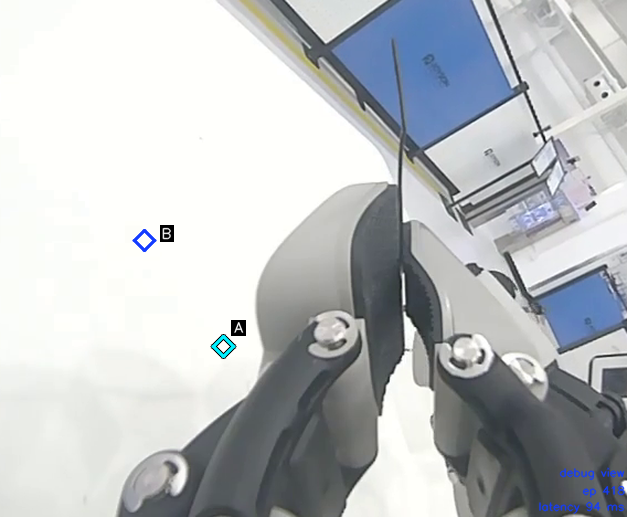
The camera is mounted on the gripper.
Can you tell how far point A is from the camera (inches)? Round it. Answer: 12 in from the camera.
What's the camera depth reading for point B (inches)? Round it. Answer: 11 in.
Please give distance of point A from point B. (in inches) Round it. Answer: The distance is about 3 in.
